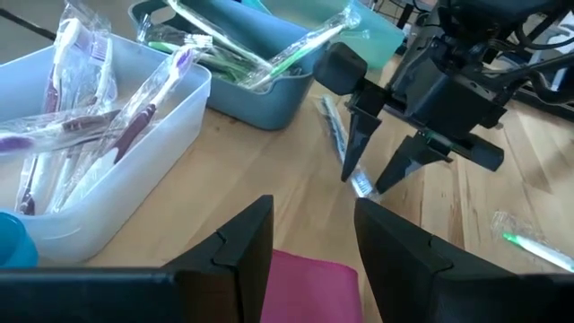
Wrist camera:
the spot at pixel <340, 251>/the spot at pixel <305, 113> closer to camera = the spot at pixel <340, 251>
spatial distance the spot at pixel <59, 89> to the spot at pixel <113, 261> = 13.8 centimeters
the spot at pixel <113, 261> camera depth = 19.4 centimeters
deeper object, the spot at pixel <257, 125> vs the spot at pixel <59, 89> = the spot at pixel <257, 125>
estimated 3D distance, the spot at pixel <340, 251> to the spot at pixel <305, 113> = 19.6 centimeters
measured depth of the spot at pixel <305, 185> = 28.7 centimeters
